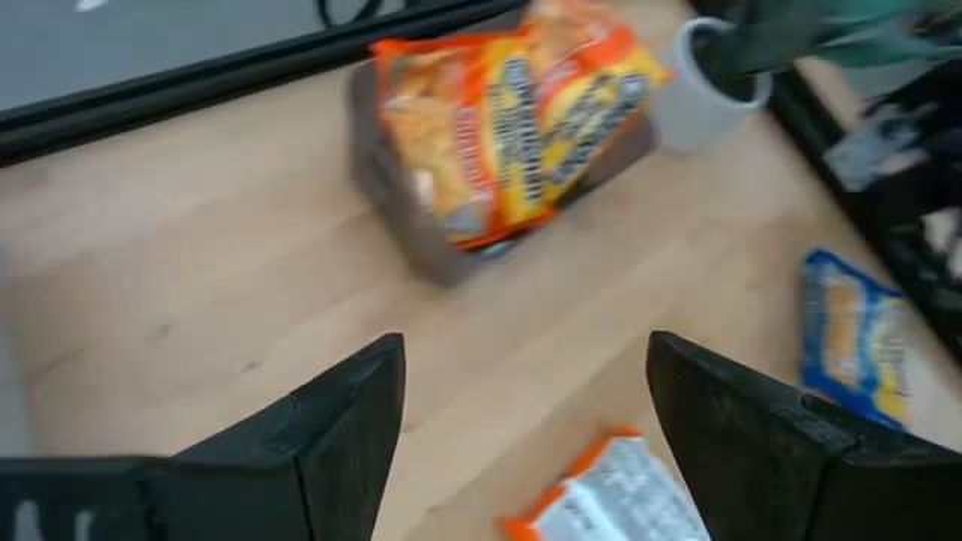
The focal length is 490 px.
Q: fingertip offset to the white pot at (707, 92) in gripper frame? (Unit: meters)
0.175 m right / 0.061 m up / 0.338 m forward
What's the left-right separation from the fingertips to the grey bin at (436, 247)? (Unit: meters)
0.040 m left
how far ahead of the gripper tips is the grey bin at (436, 247) along its axis
(Unit: meters)
Approximately 0.183 m
